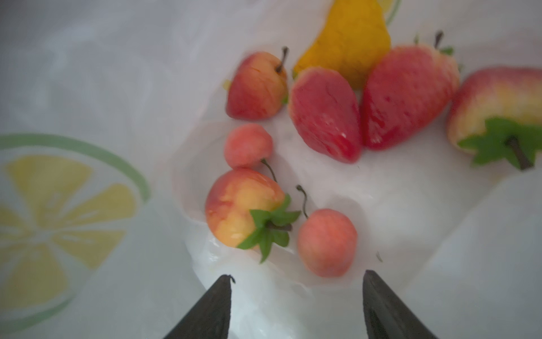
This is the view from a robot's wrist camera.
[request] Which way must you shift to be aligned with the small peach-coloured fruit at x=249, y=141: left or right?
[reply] Left
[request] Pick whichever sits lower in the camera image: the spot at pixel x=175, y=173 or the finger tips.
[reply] The finger tips
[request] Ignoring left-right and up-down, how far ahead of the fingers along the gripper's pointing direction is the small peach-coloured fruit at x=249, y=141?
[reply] 9.7 cm
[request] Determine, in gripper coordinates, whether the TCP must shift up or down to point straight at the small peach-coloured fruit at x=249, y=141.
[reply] Up
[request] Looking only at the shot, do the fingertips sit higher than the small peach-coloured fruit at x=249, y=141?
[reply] No
